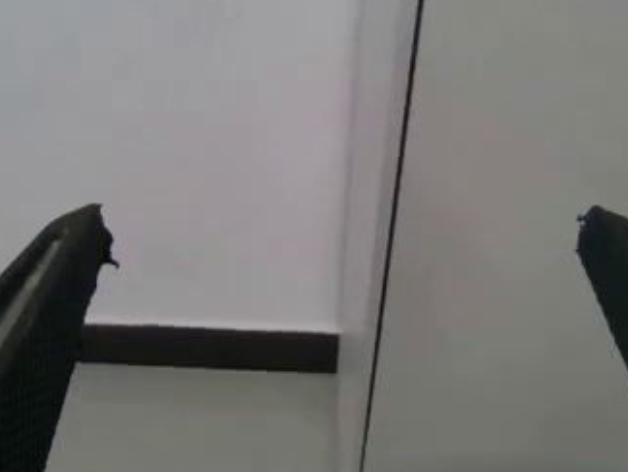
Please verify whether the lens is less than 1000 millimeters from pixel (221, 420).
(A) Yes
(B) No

A

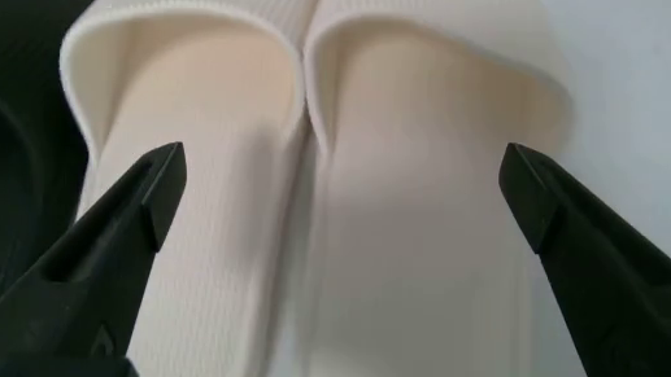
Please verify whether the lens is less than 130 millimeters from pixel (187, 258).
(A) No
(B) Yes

A

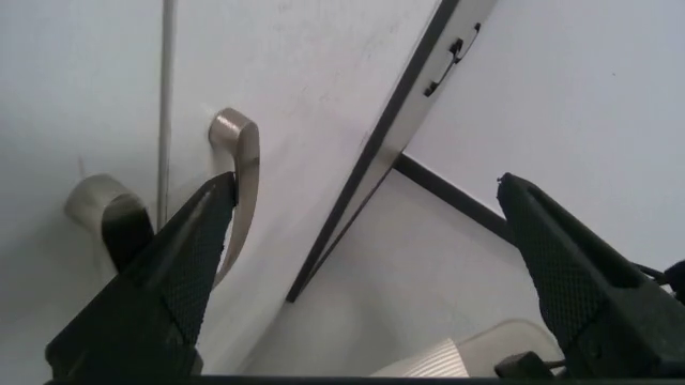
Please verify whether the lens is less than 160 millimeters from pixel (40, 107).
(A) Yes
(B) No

A

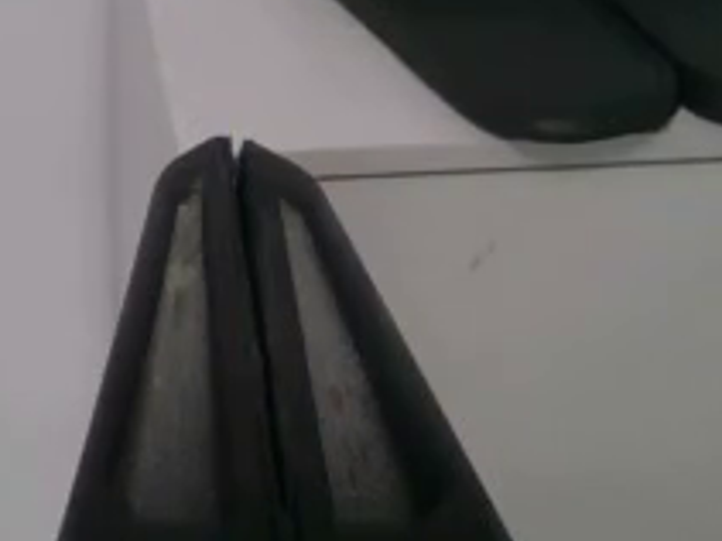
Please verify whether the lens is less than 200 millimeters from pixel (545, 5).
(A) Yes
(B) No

B

